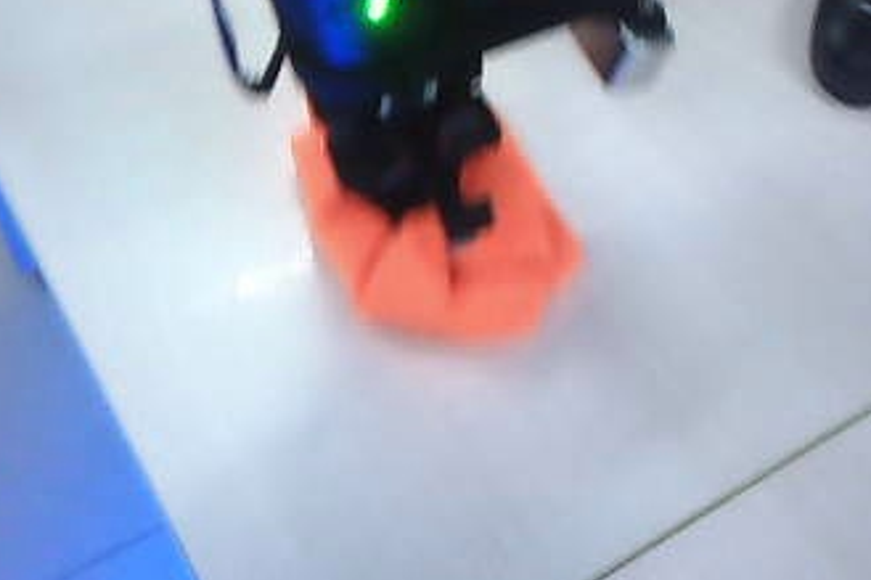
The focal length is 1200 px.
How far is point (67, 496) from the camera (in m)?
1.235
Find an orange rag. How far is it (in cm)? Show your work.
Pixel: (485, 287)
Edge pixels: (312, 229), (577, 241)
Size in pixels = √((577 - 312)² + (241 - 229)²) = 265 px
Real size ≈ 10.0 cm
Distance = focal length · real size / size in pixels = 1200 · 10.0 / 265 = 45.3 cm
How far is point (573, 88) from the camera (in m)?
0.558
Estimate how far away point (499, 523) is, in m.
0.427
